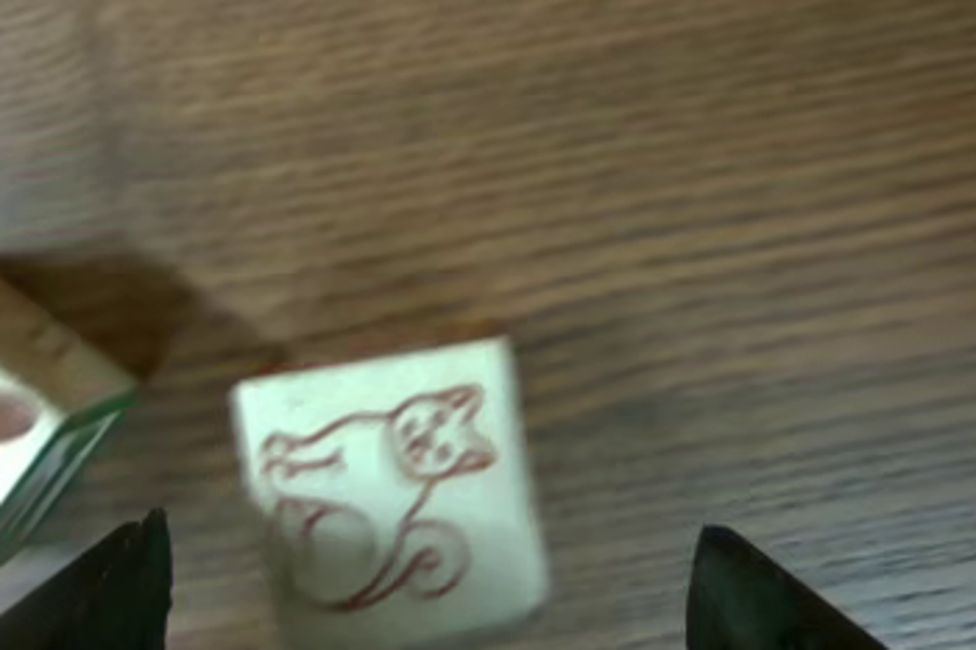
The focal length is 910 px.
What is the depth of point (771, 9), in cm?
13.2
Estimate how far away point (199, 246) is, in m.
0.127
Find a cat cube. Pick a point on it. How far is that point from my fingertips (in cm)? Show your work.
Where the fingertips would meet: at (426, 570), depth ≈ 9.5 cm
Cat cube: at (386, 467), depth ≈ 9.6 cm
Ahead = object depth - fingertip depth = 9.6 - 9.5 = 0.1 cm
Right of the fingertips ≈ -0.4 cm
Down from the fingertips ≈ -1.0 cm
Distance = √(ahead² + right² + down²) = √(0.1² + (-0.4)² + (-1.0)²) = 1.1 cm
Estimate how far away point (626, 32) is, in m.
0.131
